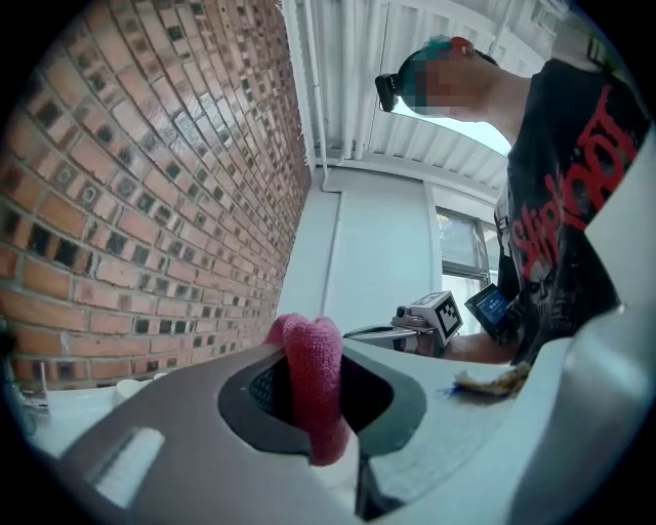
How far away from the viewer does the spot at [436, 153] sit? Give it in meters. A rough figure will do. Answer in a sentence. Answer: The range from the camera to the spot at [436, 153] is 1.5 metres.
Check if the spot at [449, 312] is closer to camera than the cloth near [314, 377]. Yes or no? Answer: no
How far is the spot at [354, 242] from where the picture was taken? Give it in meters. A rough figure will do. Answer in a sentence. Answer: The camera is separated from the spot at [354, 242] by 1.4 metres.
